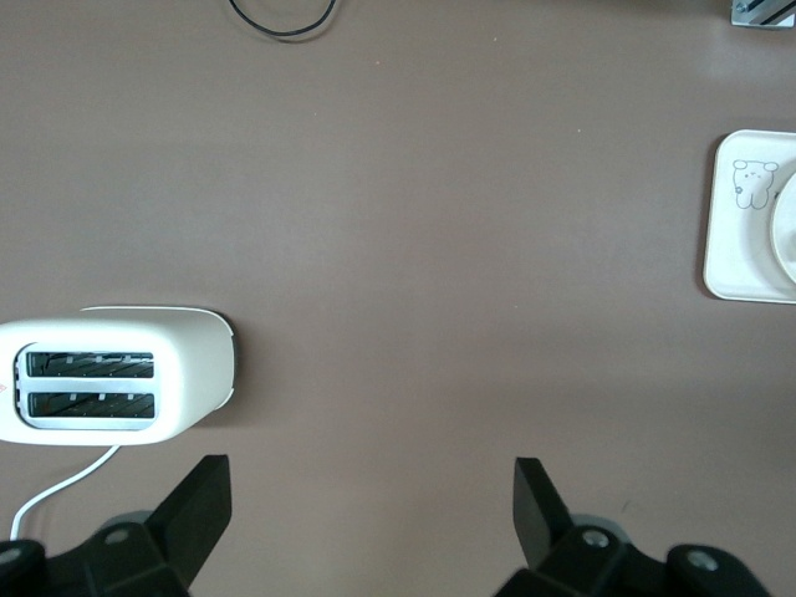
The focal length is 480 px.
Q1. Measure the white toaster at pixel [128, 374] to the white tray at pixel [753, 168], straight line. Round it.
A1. 81 centimeters

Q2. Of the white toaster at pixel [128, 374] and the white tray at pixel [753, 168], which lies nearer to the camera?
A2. the white toaster

